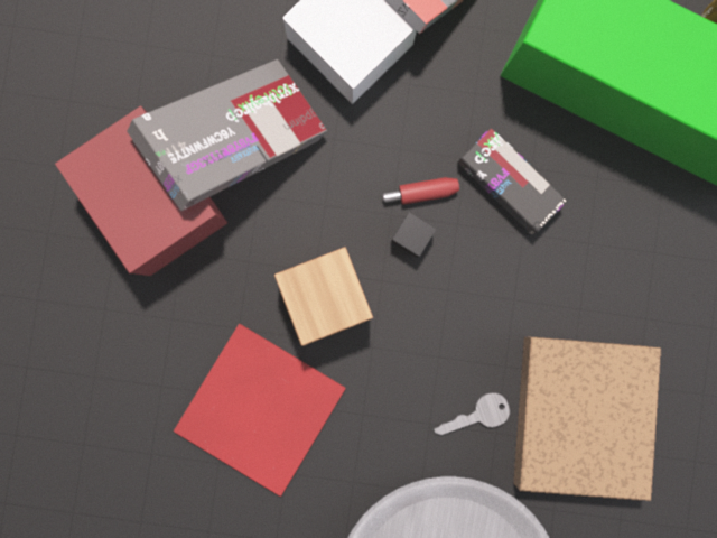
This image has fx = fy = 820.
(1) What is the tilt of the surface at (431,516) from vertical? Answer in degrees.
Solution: 90
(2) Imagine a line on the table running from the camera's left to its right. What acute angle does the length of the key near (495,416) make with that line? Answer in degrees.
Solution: 29
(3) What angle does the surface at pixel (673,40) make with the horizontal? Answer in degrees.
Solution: 0
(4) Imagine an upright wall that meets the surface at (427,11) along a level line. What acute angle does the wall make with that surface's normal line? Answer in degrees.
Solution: 32
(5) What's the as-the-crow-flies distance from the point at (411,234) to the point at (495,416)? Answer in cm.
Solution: 12.1
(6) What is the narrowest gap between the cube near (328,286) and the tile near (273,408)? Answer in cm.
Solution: 1.1
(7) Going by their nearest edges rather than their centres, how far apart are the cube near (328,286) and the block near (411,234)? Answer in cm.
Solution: 2.8
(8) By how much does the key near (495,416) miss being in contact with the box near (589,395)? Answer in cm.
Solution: 0.6
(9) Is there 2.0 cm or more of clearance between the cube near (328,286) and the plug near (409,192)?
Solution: yes
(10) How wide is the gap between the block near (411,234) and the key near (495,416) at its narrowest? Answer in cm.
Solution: 9.3
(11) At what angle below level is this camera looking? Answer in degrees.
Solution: 87
